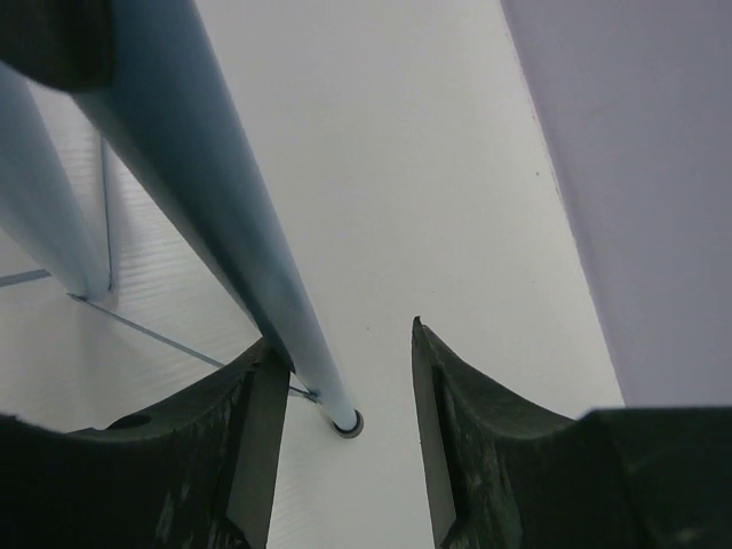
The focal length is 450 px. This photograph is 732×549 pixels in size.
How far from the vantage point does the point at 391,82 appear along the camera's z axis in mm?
377

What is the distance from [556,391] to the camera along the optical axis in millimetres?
397

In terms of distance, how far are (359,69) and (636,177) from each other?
0.836 ft

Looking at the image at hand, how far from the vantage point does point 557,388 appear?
15.70 inches

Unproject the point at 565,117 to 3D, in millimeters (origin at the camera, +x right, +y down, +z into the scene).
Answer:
(190, -154, 431)

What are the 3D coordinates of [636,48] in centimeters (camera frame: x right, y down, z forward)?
(21.7, -18.6, 36.0)

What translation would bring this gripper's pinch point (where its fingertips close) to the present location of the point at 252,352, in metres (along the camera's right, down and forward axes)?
(-0.025, 0.001, -0.029)

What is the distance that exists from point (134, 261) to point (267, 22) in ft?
0.671

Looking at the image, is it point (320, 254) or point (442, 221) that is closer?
point (320, 254)

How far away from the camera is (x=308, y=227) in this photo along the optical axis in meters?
0.321

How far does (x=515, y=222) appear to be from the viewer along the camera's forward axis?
0.409 meters

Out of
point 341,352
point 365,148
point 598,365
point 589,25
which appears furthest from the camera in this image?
point 598,365

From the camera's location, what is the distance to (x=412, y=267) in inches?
13.92

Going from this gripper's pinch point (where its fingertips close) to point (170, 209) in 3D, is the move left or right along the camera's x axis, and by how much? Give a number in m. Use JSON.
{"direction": "left", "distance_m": 0.025}

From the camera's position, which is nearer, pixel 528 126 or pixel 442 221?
pixel 442 221

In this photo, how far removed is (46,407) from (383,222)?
0.796 feet

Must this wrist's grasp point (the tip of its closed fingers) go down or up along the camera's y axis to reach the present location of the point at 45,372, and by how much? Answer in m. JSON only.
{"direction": "down", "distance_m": 0.032}

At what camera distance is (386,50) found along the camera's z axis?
0.380 meters

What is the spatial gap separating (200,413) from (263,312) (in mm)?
31

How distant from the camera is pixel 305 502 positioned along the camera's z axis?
287 mm

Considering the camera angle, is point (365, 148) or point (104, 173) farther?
point (365, 148)

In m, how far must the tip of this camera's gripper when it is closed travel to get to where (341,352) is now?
0.171

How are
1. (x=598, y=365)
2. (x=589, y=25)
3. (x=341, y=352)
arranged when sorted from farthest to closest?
(x=598, y=365), (x=589, y=25), (x=341, y=352)

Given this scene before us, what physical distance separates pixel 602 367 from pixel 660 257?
11.6 centimetres

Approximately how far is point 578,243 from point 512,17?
9.32 inches

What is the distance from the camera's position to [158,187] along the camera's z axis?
0.064 metres

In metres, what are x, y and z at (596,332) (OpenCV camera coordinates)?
(0.220, 0.053, 0.432)
